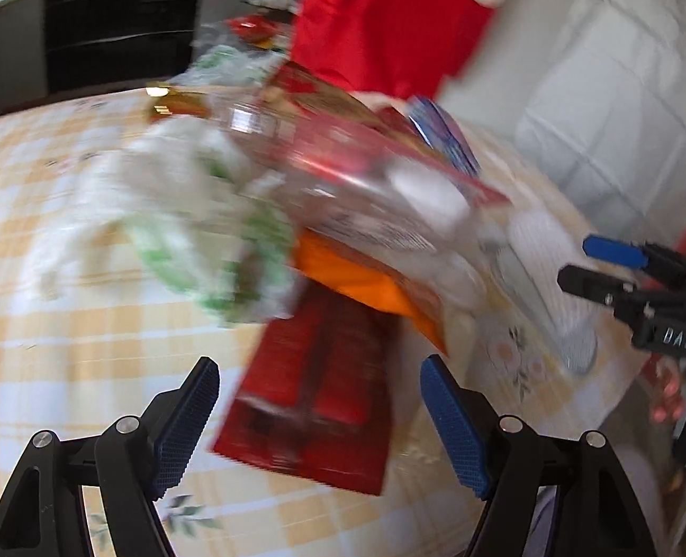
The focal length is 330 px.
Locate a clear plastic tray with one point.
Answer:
(346, 181)

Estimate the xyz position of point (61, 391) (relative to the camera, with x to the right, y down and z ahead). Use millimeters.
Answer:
(-154, 65, 121)

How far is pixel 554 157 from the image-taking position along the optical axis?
0.684 m

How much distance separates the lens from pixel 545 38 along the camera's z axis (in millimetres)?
493

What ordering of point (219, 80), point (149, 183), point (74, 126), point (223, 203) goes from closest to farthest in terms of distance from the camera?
point (149, 183)
point (223, 203)
point (74, 126)
point (219, 80)

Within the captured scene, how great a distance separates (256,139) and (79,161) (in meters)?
0.212

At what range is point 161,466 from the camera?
5.6 centimetres

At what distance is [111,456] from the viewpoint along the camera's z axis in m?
0.049

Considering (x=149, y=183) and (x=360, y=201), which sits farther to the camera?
(x=360, y=201)

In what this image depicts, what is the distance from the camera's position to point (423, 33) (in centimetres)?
42.9

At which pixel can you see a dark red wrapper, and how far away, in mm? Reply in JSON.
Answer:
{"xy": [319, 387], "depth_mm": 161}

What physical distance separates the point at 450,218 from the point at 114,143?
337mm

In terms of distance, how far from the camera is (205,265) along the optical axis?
0.128 meters

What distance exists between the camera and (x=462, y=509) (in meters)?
0.149

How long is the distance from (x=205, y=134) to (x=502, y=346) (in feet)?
0.887

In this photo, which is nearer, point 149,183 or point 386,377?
point 149,183

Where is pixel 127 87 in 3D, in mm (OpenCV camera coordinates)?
(-1173, -1065, 1278)

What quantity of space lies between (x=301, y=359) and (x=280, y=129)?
14.4 cm

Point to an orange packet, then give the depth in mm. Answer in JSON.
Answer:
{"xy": [351, 280], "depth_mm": 171}

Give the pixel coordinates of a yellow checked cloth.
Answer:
(2, 248)

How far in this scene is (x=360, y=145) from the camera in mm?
183
